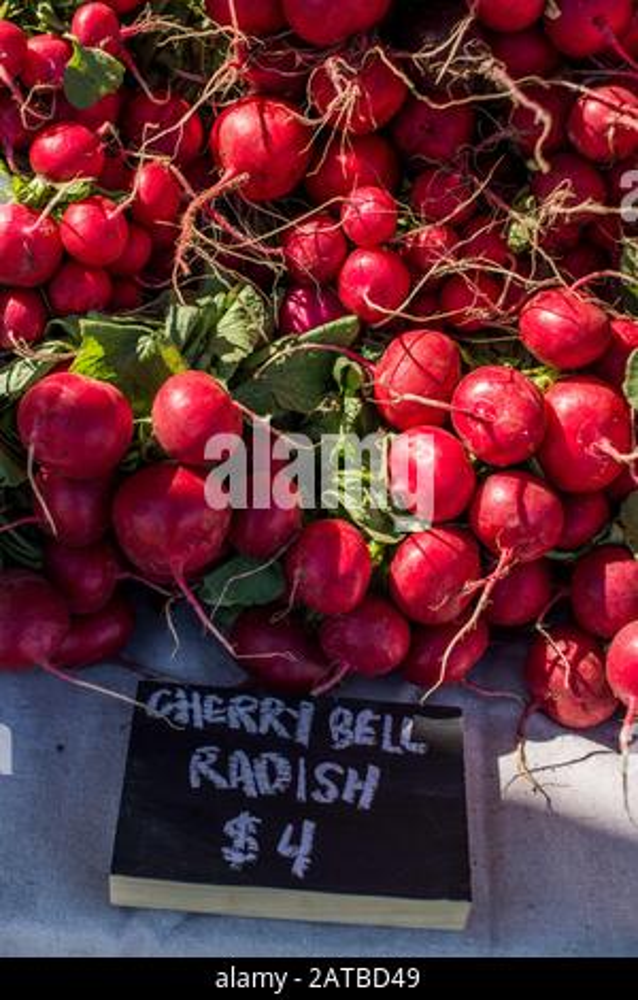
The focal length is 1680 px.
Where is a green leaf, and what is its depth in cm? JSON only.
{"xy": [128, 358], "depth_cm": 54.0}
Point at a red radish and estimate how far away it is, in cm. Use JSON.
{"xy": [171, 522], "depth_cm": 51.6}
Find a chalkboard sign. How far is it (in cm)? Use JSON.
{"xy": [294, 807], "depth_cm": 51.1}
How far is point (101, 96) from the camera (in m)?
0.558
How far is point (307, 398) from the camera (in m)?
0.563
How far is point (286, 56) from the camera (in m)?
0.550
